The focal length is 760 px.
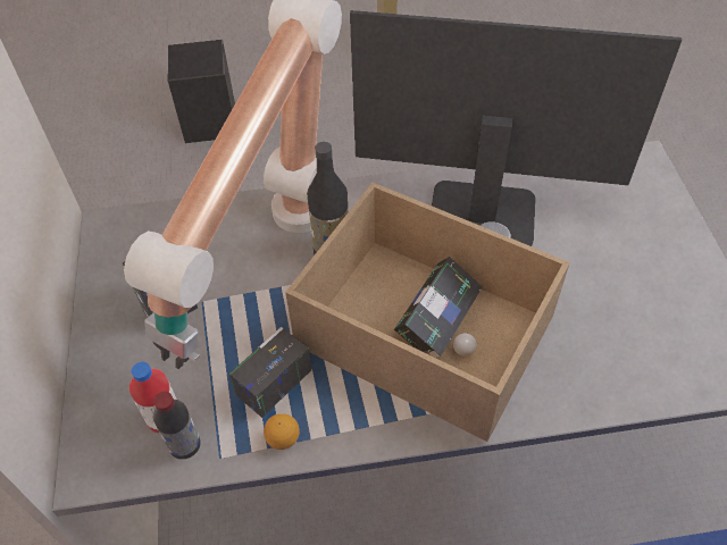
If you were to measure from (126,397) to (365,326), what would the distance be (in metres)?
0.470

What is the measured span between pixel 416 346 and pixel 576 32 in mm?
606

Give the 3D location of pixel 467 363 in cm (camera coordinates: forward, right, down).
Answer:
(140.6, 19.2, 16.9)

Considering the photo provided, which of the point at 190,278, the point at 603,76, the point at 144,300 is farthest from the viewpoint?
the point at 144,300

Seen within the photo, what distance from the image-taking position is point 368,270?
154.2 centimetres

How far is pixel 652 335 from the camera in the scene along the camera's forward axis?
4.724ft

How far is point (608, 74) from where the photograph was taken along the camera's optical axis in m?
1.296

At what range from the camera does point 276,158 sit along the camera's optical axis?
1526 mm

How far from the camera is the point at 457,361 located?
1.409 metres

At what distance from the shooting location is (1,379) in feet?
3.755

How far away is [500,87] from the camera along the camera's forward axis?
4.448ft

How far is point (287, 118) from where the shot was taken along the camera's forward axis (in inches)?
57.08

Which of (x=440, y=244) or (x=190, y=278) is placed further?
(x=440, y=244)

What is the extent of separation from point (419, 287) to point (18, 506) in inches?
51.78

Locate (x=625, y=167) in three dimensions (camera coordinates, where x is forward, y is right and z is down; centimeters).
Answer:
(145.3, 50.0, -20.1)

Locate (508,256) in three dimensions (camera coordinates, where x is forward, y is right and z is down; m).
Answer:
(1.393, 0.265, -0.030)

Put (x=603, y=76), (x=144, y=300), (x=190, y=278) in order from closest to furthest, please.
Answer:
(x=190, y=278) → (x=603, y=76) → (x=144, y=300)

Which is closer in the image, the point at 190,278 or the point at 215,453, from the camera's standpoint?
the point at 190,278

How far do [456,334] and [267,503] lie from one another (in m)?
0.891

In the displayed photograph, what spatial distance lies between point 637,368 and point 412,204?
1.679 feet

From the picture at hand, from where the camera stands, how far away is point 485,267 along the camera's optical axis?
1.452 meters

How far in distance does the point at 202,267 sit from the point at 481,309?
1.875ft
